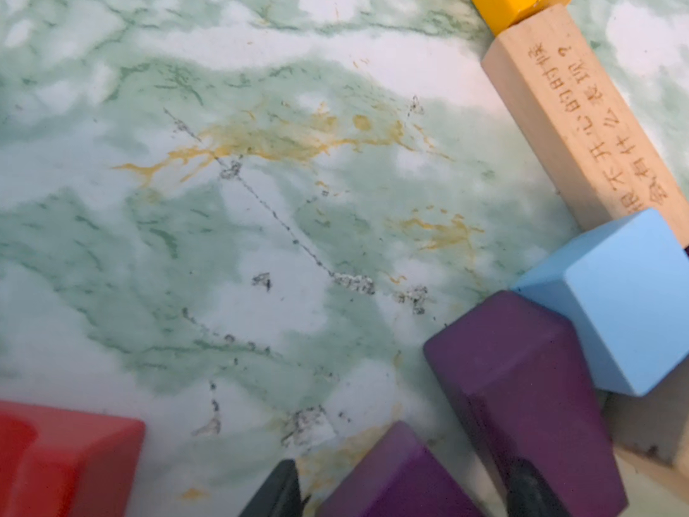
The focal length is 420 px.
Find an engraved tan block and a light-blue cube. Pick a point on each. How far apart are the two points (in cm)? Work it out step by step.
Engraved tan block: at (601, 161), depth ~ 11.9 cm
Light-blue cube: at (622, 282), depth ~ 9.6 cm
Offset in the image plane ~ 3.0 cm
Depth offset = 11.9 - 9.6 = 2.3 cm
Distance = sqrt(offset in the image plane**2 + depth offset**2) = sqrt(3.0**2 + 2.3**2) = 3.8 cm
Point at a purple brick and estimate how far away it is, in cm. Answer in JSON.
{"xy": [509, 364], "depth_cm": 9.7}
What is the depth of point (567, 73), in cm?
12.2
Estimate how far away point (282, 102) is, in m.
0.120
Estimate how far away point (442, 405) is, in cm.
11.3
